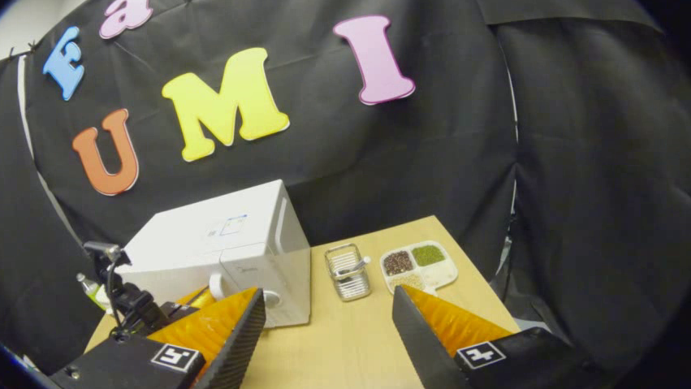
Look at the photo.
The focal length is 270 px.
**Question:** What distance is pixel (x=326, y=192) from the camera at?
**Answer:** ~82.2 cm

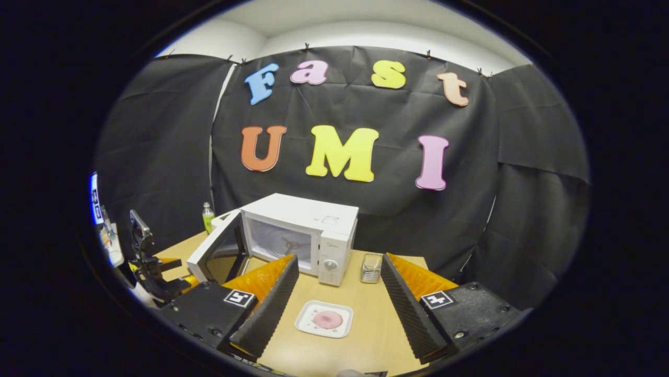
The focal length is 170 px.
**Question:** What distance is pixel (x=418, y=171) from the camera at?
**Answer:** ~78.7 cm

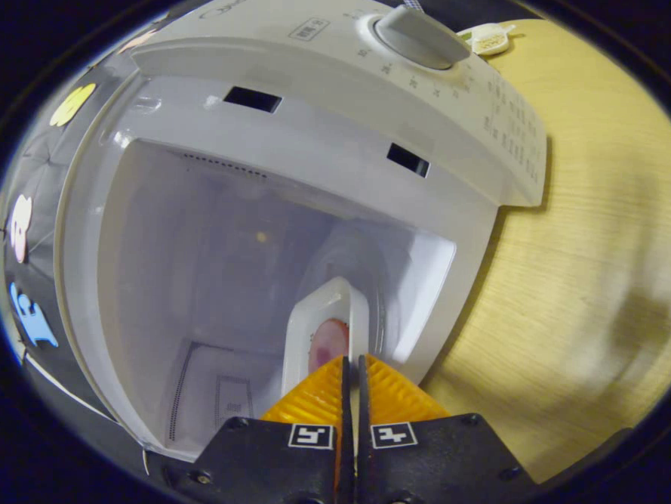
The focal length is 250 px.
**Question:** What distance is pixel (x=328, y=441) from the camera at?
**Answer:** ~5.1 cm

